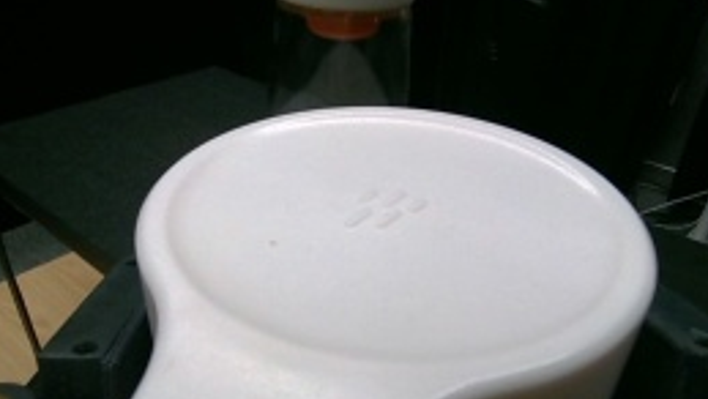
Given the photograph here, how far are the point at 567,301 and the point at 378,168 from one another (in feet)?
0.107

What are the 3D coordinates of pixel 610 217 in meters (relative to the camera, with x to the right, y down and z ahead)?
(0.033, 0.002, 0.079)

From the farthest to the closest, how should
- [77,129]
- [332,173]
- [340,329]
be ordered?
1. [77,129]
2. [332,173]
3. [340,329]

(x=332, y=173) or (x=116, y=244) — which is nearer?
(x=332, y=173)

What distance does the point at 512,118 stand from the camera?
178.0 centimetres

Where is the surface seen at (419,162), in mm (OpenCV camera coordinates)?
(9, -5, 89)

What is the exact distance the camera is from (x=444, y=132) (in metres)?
0.095

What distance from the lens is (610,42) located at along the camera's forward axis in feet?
6.367

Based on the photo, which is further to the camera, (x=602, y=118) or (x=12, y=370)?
(x=602, y=118)

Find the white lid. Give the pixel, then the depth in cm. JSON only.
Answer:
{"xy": [375, 271], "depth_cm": 6.9}

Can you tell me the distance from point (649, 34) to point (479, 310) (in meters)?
2.166

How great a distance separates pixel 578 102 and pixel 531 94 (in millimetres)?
332

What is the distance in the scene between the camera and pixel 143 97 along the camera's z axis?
40.1 cm

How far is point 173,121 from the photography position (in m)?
0.369

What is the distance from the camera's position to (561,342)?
0.200ft

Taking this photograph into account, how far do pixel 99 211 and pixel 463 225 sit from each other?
0.236 metres

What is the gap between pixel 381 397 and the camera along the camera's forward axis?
0.179 feet

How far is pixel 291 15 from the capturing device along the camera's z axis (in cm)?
22.7
